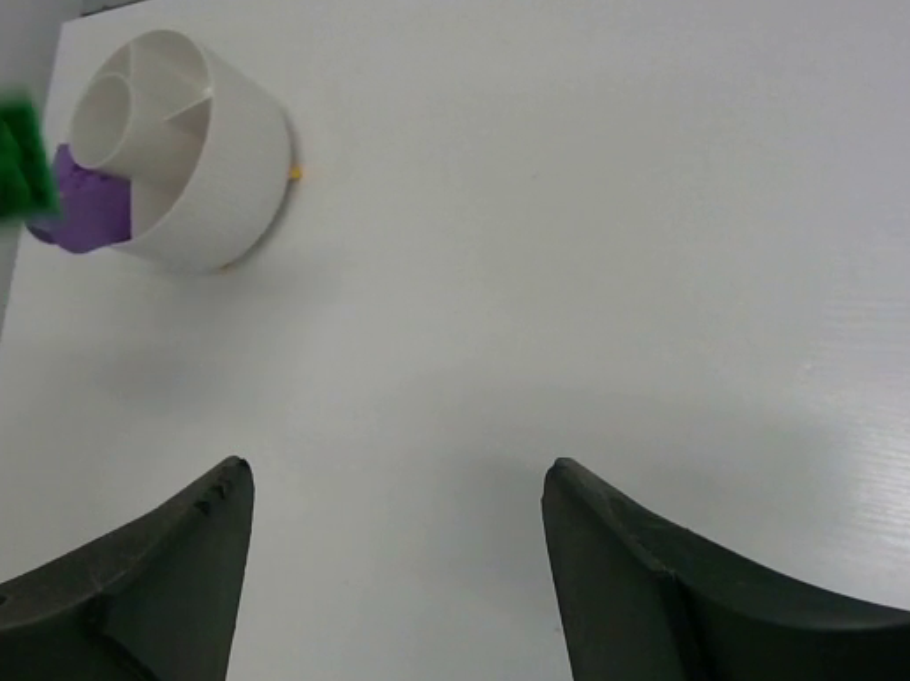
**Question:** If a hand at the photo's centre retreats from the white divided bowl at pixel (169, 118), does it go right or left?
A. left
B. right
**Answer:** B

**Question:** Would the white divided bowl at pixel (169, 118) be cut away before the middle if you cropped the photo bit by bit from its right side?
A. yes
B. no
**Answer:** B

